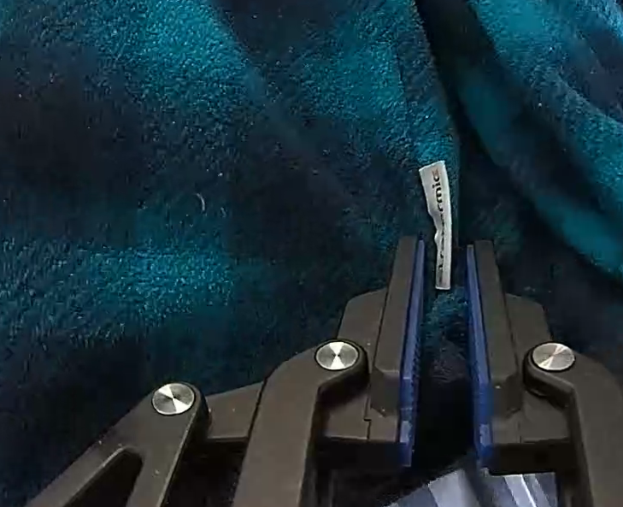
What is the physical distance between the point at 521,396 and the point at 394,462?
0.02m

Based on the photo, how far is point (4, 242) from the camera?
10.3cm

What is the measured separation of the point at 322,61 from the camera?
0.14 m

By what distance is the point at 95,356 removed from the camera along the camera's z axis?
108mm

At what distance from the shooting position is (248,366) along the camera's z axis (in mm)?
120

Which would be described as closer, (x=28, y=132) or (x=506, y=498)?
(x=28, y=132)

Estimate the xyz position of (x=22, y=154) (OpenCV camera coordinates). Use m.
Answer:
(-0.068, -0.018, 0.107)

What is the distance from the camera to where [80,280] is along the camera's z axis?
10.9cm

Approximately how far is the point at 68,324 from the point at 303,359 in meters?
0.05

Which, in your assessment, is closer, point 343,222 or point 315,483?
point 315,483

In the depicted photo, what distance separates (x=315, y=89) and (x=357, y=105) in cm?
1.2

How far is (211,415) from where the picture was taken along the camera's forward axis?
3.41 inches

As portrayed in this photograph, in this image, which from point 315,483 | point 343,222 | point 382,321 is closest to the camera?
point 315,483

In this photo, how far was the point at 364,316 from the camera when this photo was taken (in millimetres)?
102

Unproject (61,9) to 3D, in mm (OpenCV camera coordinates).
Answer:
(-67, -56, 114)

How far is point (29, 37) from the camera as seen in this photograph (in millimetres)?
110

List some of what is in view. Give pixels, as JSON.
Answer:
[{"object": "white label", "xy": [437, 213]}]

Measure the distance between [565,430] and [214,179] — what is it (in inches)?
3.55
